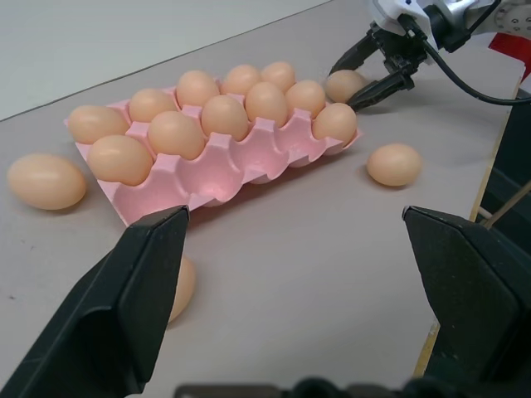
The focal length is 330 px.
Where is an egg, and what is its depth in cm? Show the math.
Position in the image: (46, 182)
Edges: (46, 154), (46, 209)
Size in pixels = 209 - 154 = 55 px
Actual size ≈ 3.7 cm
Distance = focal length × actual size / size in pixels = 330 × 3.7 / 55 = 22.2 cm
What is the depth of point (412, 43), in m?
0.339
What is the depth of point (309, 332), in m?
0.194
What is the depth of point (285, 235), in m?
0.243
